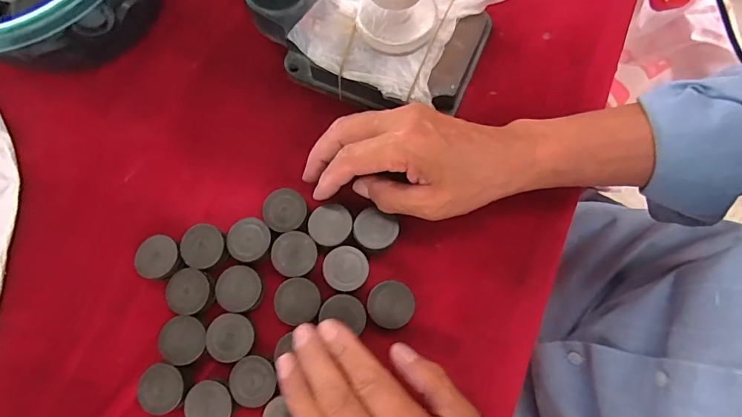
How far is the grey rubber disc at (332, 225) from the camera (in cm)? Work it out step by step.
Edge pixels: (307, 225), (352, 225)
True size ≈ 3.3 cm
Size in the image = 352 − 307 = 45 px
Focal length ≈ 430 px
Distance from the camera = focal length × true size / size in the image = 430 × 3.3 / 45 = 31.5 cm
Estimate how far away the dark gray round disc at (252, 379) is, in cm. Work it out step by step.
Edge pixels: (252, 355), (252, 408)
True size ≈ 3.6 cm
Size in the image = 408 − 355 = 53 px
Distance from the camera = focal length × true size / size in the image = 430 × 3.6 / 53 = 29.2 cm
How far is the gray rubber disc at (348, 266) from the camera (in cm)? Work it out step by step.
Edge pixels: (322, 268), (369, 268)
True size ≈ 3.4 cm
Size in the image = 369 − 322 = 47 px
Distance from the camera = focal length × true size / size in the image = 430 × 3.4 / 47 = 31.1 cm
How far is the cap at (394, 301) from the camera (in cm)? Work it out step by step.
Edge pixels: (391, 280), (391, 329)
True size ≈ 3.5 cm
Size in the image = 329 − 280 = 49 px
Distance from the camera = focal length × true size / size in the image = 430 × 3.5 / 49 = 30.7 cm
